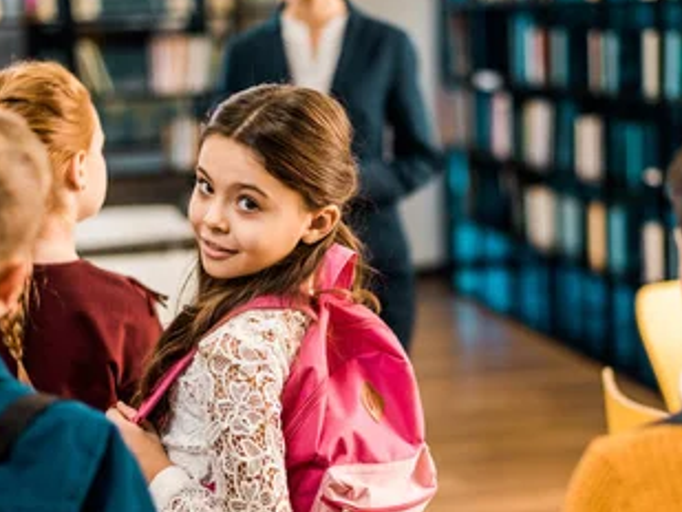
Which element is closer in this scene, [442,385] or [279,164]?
[279,164]

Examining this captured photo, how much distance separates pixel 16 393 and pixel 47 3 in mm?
6717

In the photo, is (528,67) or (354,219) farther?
(528,67)

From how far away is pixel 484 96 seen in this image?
26.7 feet

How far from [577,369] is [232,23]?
8.63 feet

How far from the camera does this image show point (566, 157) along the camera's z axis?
7146 millimetres

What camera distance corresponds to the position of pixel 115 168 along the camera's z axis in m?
7.94

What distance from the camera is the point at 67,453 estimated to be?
1292mm

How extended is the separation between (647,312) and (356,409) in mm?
954

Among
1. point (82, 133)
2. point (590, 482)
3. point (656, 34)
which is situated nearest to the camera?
point (590, 482)

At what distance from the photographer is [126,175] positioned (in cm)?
792

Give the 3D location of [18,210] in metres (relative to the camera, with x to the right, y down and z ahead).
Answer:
(-0.27, -0.04, 1.34)

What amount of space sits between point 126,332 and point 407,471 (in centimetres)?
42

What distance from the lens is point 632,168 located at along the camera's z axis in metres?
6.49

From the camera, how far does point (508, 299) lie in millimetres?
7859

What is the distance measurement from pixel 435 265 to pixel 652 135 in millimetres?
2758

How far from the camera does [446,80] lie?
869cm

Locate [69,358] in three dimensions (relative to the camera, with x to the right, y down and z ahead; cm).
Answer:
(-35, 13, 203)

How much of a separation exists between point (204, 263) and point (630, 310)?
476 centimetres

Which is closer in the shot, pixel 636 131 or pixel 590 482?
pixel 590 482

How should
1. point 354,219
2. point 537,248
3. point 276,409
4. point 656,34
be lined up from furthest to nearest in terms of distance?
point 537,248
point 656,34
point 354,219
point 276,409

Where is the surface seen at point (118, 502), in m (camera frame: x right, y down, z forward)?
(-0.18, 0.20, 1.30)

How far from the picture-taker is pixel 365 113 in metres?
3.46
